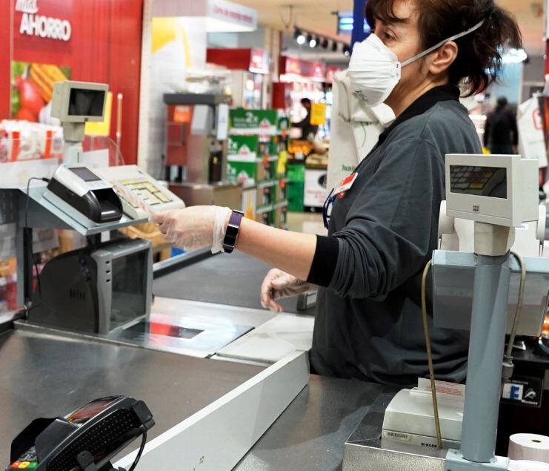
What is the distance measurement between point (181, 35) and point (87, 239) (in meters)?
6.50

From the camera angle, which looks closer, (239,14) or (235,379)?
(235,379)

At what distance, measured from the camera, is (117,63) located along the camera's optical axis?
7845 mm

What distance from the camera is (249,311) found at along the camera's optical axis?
257cm

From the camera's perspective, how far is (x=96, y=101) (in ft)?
8.16

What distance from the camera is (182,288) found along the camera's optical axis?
291 cm

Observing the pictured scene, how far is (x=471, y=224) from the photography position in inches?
49.1

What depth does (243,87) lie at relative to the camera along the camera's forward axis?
1125 centimetres

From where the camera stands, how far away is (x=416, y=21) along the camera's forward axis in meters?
1.74

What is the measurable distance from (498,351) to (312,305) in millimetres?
1452

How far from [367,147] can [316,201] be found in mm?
9804

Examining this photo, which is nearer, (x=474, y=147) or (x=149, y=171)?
(x=474, y=147)

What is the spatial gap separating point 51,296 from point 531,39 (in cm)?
1752

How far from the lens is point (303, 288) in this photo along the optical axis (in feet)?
6.82

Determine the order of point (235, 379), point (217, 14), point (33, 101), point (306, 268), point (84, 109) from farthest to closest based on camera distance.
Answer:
point (217, 14)
point (33, 101)
point (84, 109)
point (235, 379)
point (306, 268)

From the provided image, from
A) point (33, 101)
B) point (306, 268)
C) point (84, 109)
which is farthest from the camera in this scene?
point (33, 101)

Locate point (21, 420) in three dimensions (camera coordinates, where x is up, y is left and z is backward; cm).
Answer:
(-43, 59, -171)

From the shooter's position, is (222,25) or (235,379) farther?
(222,25)

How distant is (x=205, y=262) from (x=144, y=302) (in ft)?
2.95

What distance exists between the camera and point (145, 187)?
250 centimetres

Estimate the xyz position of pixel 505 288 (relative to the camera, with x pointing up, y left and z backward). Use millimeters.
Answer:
(-87, -381, -1132)

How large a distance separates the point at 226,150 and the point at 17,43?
8.40 feet

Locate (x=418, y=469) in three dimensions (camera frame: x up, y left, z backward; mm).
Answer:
(-419, -260, -1260)
